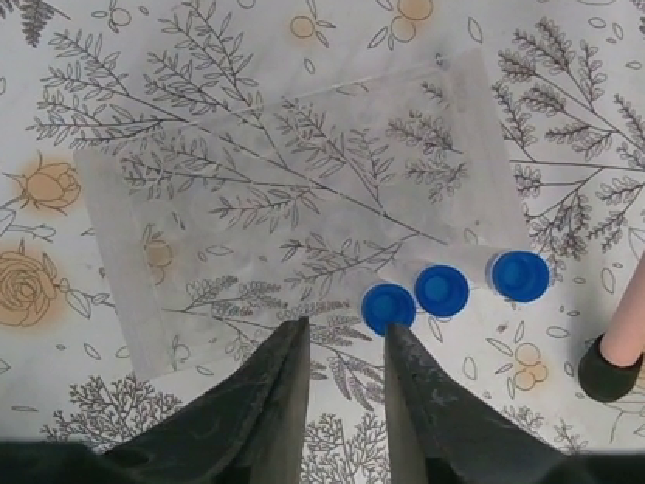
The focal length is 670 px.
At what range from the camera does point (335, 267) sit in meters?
0.245

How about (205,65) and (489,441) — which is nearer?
(489,441)

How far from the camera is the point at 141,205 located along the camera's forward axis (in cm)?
24.3

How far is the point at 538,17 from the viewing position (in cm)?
24.6

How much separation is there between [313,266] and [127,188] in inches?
2.85

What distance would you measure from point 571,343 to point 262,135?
0.139 meters

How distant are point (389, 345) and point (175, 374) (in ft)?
0.453

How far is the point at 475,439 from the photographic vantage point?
80 millimetres

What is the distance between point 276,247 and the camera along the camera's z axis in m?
0.244

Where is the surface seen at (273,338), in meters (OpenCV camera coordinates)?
(-0.009, 0.019, 0.130)

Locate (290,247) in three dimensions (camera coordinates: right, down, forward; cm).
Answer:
(-1.1, 0.2, 24.4)

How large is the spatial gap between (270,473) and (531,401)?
0.617ft

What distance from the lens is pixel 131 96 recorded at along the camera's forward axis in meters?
0.243

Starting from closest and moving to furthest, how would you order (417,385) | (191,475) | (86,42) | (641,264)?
(191,475) < (417,385) < (641,264) < (86,42)

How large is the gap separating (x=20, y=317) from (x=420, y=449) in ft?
0.666

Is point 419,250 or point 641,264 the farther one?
point 419,250

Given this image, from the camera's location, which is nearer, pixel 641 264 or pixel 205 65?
pixel 641 264

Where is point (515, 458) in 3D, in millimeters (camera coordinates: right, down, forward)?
(22, 24, 74)

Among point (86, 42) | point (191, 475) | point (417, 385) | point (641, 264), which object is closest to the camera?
point (191, 475)

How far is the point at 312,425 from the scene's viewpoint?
245 millimetres

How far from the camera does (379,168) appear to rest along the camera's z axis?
245mm

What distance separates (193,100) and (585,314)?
16.6 centimetres

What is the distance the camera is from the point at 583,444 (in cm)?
24.9
